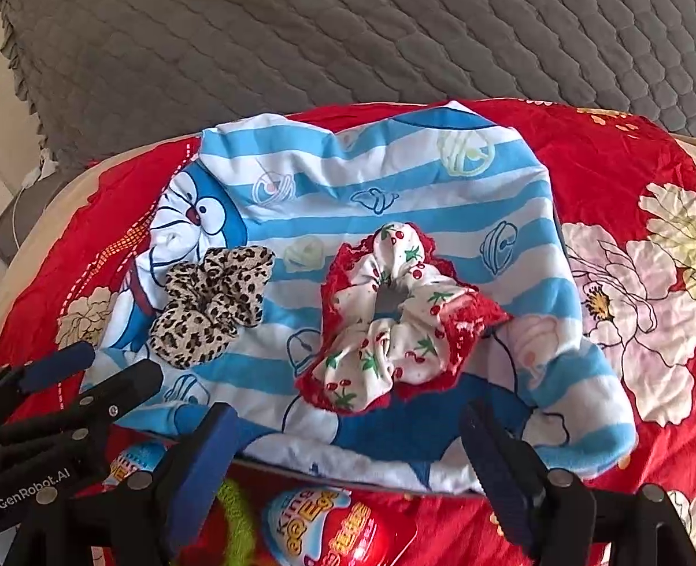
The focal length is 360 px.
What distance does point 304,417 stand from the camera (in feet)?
0.58

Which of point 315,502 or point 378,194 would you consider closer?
point 315,502

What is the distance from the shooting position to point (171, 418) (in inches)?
6.62

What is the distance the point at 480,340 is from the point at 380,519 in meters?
0.10

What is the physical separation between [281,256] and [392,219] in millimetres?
87

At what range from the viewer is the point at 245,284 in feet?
0.74

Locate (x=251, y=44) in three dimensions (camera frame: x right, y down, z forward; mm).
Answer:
(-155, -389, 467)

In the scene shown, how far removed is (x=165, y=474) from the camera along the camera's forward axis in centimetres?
6.5

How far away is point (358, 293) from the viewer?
0.636ft

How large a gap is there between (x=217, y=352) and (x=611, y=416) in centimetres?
21.7

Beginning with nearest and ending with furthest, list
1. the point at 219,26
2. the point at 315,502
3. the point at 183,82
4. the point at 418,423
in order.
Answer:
the point at 315,502 < the point at 418,423 < the point at 219,26 < the point at 183,82

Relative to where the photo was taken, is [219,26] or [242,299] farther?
[219,26]

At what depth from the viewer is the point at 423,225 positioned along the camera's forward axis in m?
0.24

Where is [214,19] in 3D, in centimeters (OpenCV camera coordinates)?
(-22.1, -44.3, 44.1)

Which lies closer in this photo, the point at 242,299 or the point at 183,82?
the point at 242,299

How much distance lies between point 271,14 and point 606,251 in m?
0.53

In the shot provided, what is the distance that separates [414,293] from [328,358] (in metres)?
0.05

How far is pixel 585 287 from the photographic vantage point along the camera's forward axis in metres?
0.19

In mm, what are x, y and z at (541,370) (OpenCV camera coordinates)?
(81, 35, 130)

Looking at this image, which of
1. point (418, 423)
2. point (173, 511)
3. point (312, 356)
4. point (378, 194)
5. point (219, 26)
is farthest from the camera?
point (219, 26)

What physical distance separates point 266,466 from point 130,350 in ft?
0.50

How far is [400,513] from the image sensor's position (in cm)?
14.4

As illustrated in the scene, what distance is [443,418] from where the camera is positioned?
0.16m
